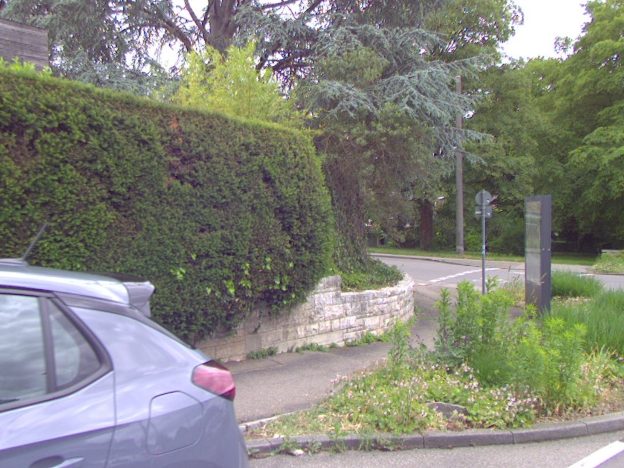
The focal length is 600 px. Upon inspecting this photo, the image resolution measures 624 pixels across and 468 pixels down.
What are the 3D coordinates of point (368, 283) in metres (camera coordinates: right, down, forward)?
(0.89, 0.78, 10.19)

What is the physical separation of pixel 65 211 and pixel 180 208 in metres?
1.27

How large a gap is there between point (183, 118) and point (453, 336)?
362cm

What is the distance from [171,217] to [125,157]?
2.49 feet

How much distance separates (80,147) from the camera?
5.09 m

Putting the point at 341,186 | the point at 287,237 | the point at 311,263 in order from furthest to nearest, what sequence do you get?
the point at 341,186 → the point at 311,263 → the point at 287,237

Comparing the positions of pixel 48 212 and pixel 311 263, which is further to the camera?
pixel 311 263

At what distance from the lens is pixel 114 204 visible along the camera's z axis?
5390 millimetres

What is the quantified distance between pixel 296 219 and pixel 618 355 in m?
4.01

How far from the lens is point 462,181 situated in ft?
108

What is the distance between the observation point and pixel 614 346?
7.70 m

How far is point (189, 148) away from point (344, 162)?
5242 mm

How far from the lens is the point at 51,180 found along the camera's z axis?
16.1ft

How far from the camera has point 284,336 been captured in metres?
7.91

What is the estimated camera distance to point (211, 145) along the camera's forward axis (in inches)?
247

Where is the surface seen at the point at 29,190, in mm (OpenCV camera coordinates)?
(-2417, -363, 4826)

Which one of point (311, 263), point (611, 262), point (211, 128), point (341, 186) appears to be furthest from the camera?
point (611, 262)

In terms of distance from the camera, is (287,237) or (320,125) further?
(320,125)

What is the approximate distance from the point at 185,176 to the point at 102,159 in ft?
3.53

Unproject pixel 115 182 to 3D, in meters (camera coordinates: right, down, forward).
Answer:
(-1.82, -0.46, 5.37)

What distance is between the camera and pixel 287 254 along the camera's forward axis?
7386mm

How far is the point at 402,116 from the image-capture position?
35.0 feet

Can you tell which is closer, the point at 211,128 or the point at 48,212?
the point at 48,212
